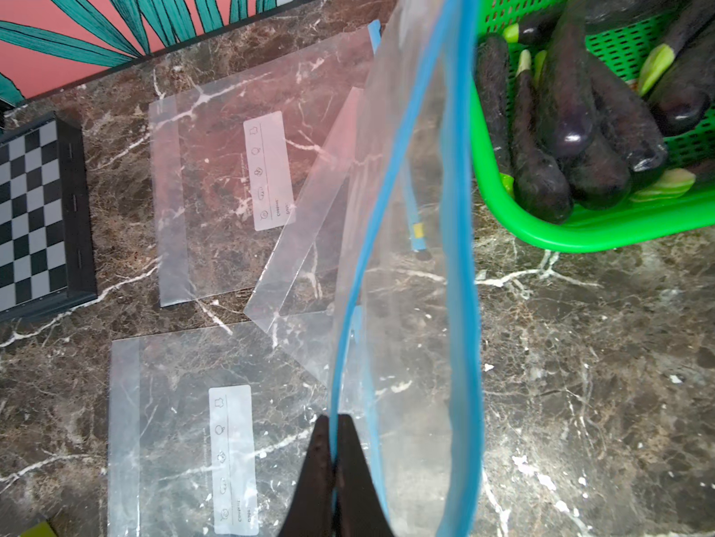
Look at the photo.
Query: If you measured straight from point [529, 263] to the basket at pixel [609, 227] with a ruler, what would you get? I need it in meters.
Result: 0.095
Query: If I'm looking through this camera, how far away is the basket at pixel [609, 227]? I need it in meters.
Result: 0.220
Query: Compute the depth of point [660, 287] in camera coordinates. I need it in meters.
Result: 0.296
